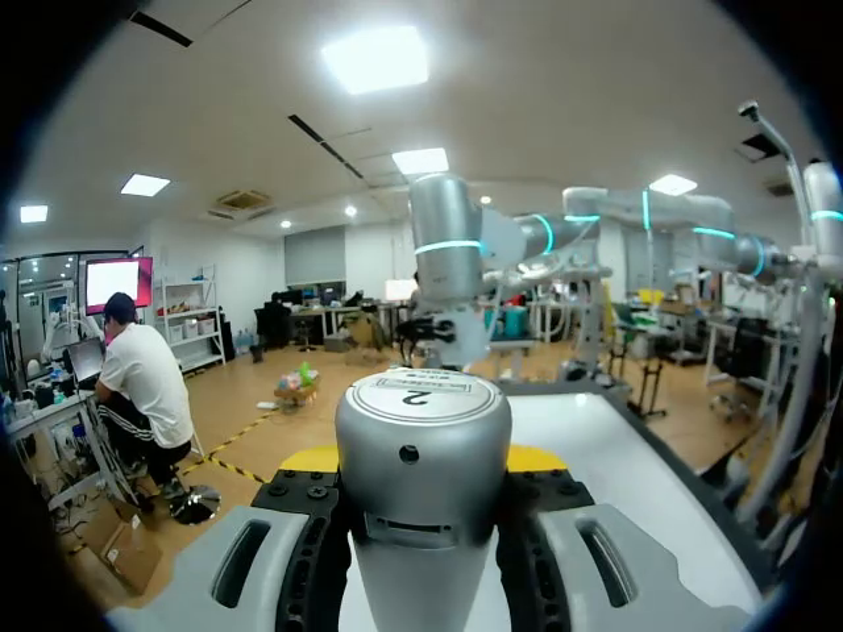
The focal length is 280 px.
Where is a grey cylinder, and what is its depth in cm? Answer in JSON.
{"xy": [445, 217], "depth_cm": 36.8}
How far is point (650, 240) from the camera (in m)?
3.539
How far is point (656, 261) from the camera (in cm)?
355.2
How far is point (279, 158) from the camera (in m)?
2.342
